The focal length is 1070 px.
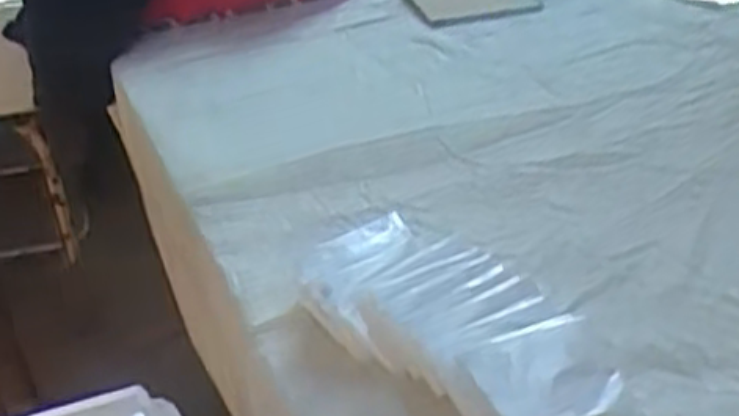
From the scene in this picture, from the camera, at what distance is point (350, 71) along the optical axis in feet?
3.305

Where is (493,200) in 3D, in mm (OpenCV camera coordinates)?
(92, -6, 799)

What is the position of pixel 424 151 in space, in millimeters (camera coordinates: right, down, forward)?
(44, -46, 869)

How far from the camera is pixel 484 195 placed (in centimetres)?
80.7

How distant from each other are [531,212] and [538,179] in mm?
50

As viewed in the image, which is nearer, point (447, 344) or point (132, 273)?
point (447, 344)

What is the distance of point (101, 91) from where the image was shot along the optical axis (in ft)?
3.942

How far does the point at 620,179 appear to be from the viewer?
800 mm

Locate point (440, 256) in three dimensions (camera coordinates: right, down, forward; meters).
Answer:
(0.043, 0.030, 0.655)

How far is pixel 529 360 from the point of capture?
23.06 inches

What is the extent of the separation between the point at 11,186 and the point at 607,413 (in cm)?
190.6

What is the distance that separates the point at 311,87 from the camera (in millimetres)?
1020

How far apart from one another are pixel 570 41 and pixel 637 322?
49.8 centimetres

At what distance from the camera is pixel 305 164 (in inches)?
34.13

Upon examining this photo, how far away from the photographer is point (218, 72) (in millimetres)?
1087

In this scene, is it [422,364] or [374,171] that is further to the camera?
[374,171]

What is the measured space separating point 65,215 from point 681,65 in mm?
991

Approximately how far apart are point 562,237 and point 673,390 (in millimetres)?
169

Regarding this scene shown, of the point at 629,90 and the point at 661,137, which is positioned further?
the point at 629,90

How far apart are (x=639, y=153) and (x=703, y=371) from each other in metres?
0.268

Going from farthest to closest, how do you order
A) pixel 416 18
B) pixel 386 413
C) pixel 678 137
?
pixel 416 18
pixel 678 137
pixel 386 413

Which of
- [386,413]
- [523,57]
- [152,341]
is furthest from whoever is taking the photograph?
[152,341]

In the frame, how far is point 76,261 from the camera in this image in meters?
1.638
